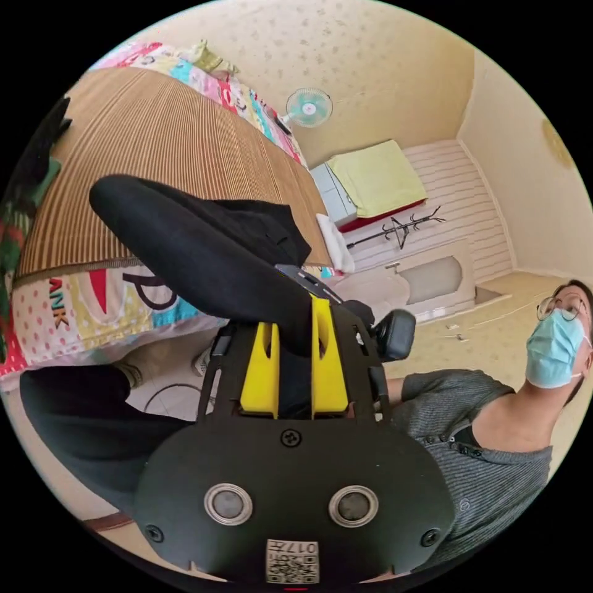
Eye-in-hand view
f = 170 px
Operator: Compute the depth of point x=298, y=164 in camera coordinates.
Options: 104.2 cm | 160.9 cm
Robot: 104.2 cm
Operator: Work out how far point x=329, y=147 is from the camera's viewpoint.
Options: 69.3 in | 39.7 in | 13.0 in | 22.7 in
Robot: 69.3 in
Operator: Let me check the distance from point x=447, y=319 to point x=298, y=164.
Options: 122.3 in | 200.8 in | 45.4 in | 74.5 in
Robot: 74.5 in
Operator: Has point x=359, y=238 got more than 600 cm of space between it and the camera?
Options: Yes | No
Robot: No
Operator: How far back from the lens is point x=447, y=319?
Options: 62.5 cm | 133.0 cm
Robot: 133.0 cm
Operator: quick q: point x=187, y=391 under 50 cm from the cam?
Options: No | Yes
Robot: No
